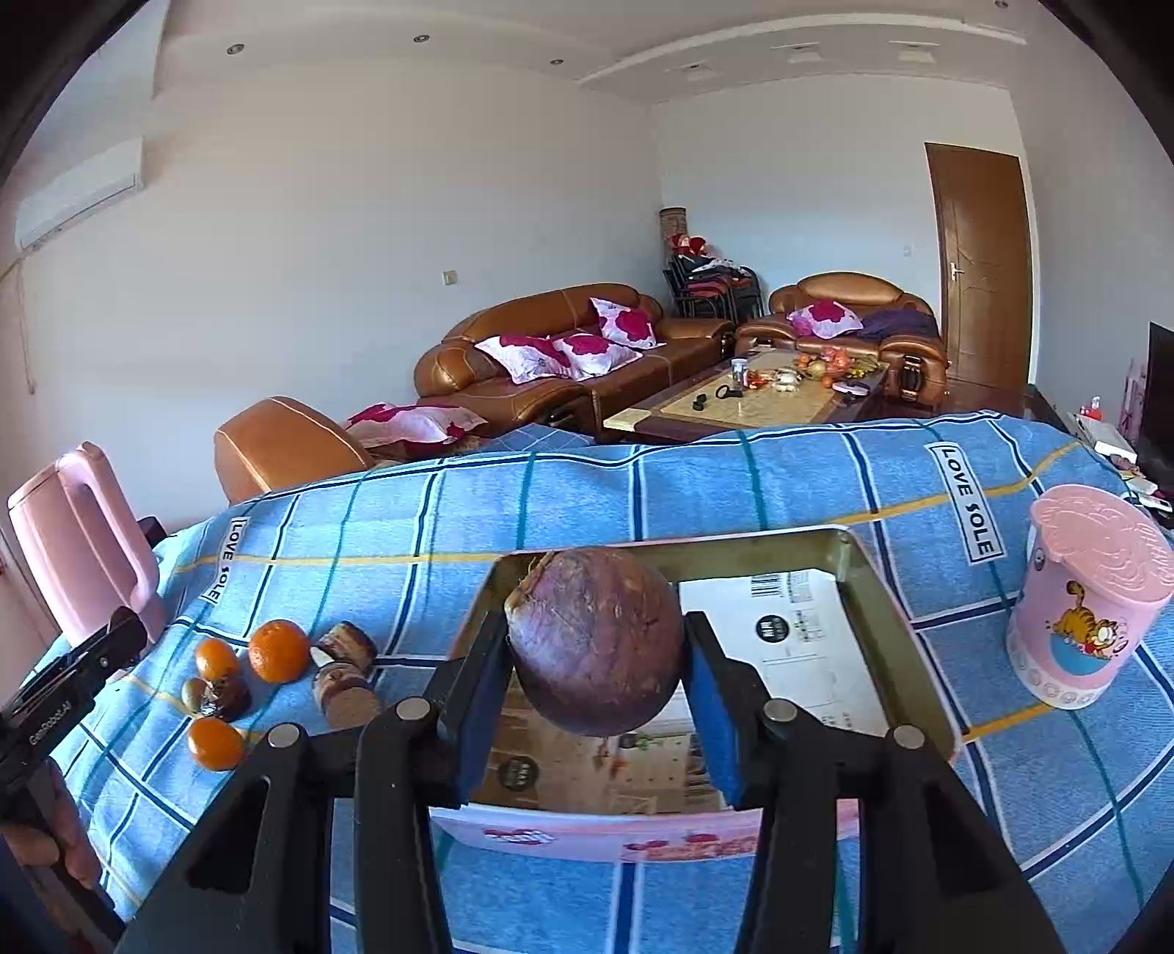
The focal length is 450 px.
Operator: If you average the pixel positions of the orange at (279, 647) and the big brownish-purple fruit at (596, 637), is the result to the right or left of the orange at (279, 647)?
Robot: Right
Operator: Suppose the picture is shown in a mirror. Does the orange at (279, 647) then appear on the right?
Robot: Yes
